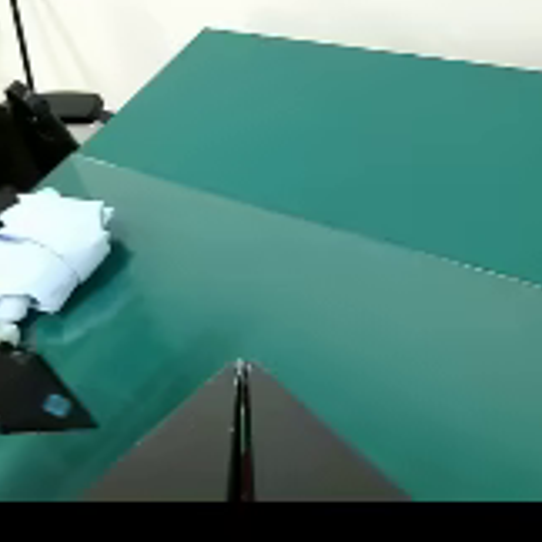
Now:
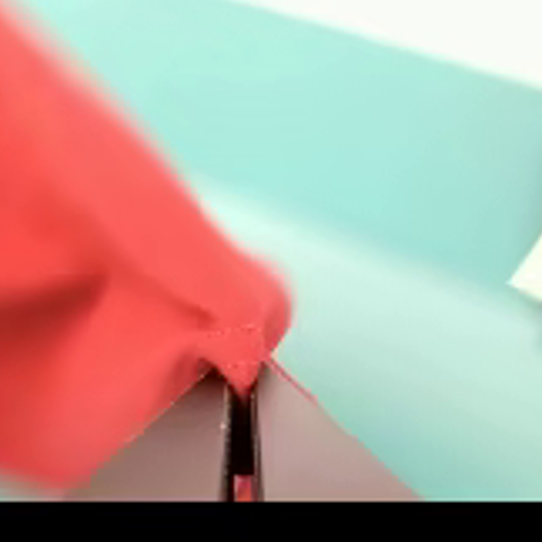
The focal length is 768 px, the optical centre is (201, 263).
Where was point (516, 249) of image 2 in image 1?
out of view
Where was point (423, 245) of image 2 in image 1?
out of view
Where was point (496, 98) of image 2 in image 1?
out of view
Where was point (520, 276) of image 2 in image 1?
out of view
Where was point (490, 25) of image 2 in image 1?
out of view
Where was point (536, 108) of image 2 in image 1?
out of view
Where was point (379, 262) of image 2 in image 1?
out of view
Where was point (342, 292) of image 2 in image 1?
out of view
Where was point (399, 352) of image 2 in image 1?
out of view
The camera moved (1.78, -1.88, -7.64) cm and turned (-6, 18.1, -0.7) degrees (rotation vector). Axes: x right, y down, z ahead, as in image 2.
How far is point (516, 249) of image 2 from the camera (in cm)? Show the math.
Same point in image 1: out of view, so can't triangulate
Depth by eye ≈ 84.1 cm
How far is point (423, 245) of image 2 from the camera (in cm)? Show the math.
Same point in image 1: out of view, so can't triangulate
Depth by eye ≈ 84.5 cm
